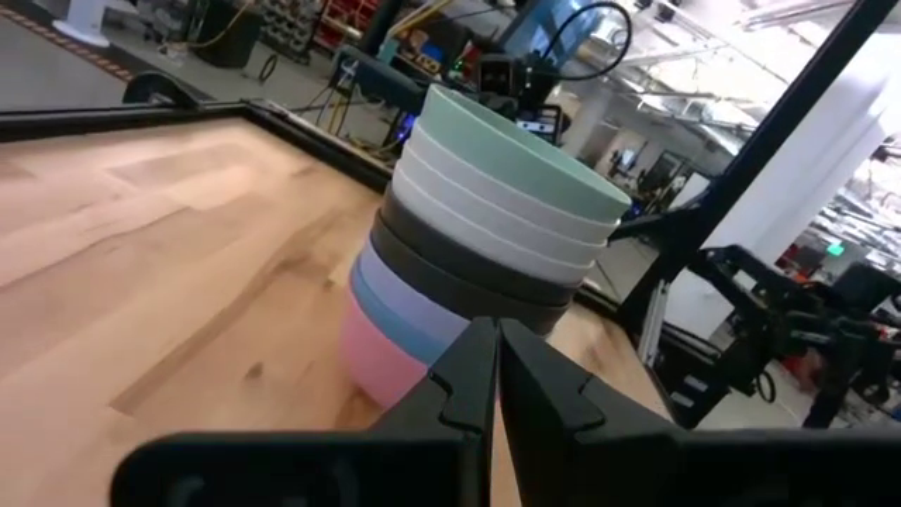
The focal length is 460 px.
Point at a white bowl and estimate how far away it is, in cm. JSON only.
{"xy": [549, 217], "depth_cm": 23.5}
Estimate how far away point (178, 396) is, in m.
0.217
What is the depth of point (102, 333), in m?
0.223
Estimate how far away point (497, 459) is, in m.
0.285
